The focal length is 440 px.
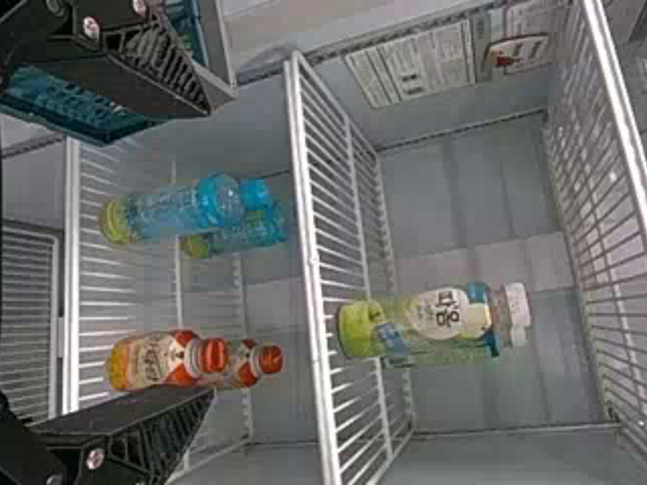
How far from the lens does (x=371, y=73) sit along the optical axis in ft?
1.716

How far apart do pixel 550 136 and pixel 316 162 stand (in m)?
0.379

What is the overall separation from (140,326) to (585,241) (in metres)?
0.584

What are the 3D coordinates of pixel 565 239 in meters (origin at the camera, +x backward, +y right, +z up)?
(-0.620, 0.360, 0.004)

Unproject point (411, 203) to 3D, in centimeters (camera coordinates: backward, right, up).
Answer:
(-72.7, 14.9, 6.6)

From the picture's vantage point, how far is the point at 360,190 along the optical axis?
64.6 centimetres

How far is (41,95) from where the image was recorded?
32.6cm

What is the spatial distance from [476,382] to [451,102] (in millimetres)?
418

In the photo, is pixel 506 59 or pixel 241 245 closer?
pixel 506 59

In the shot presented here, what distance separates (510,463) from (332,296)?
28.3cm

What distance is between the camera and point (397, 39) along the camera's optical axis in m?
0.464

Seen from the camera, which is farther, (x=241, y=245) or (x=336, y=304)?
(x=241, y=245)

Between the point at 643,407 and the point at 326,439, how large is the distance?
330 mm

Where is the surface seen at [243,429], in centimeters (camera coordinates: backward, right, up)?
(-75.1, -13.1, -31.4)

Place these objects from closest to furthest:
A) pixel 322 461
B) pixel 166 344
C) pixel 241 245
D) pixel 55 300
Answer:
1. pixel 322 461
2. pixel 166 344
3. pixel 241 245
4. pixel 55 300

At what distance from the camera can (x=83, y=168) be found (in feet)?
1.803

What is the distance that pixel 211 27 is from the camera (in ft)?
1.376

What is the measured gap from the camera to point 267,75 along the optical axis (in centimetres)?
51.0

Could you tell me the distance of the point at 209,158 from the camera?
71.5 centimetres

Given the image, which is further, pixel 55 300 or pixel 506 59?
pixel 55 300

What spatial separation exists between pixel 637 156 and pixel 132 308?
572 mm

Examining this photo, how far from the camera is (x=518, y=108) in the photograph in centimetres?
63.0

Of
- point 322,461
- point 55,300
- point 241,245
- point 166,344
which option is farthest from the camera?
point 55,300
